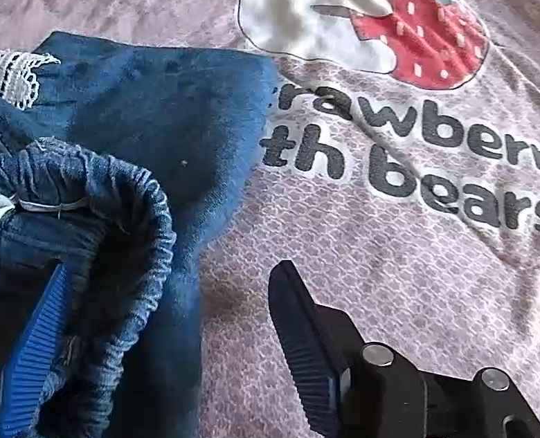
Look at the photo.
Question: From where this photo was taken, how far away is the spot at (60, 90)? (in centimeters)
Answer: approximately 15.3 centimeters

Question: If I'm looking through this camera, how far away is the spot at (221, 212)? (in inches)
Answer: approximately 4.9 inches

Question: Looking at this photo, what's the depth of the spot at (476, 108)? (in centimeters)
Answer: approximately 17.8 centimeters

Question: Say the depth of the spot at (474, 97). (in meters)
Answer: approximately 0.182 meters

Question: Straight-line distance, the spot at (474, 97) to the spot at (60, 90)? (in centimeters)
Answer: approximately 18.7 centimeters

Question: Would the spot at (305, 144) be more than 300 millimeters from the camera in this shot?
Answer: no

